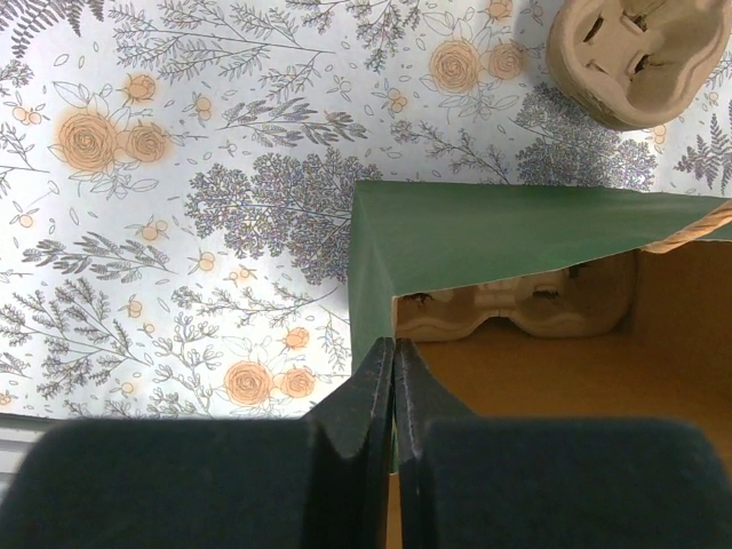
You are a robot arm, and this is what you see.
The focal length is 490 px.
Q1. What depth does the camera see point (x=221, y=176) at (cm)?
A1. ~38.7 cm

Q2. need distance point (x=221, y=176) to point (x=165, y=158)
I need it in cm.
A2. ~4.3 cm

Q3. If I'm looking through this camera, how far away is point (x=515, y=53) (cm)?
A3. ~37.5 cm

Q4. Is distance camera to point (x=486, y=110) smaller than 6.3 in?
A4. Nope

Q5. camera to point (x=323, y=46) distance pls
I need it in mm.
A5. ~371 mm

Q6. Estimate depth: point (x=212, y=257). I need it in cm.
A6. ~39.8 cm

